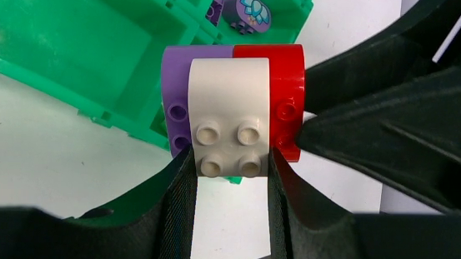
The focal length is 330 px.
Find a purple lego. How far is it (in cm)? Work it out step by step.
Location: (246, 13)
Endpoints: (233, 28), (260, 1)
Size in the image = √((260 − 233)² + (28 − 1)²) = 38 px
Real size ≈ 5.0 cm
Distance from the camera = focal length × real size / size in the image = 330 × 5.0 / 38 = 43.4 cm
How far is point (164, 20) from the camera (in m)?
0.305
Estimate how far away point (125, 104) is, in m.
0.315
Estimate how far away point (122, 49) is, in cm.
33.8
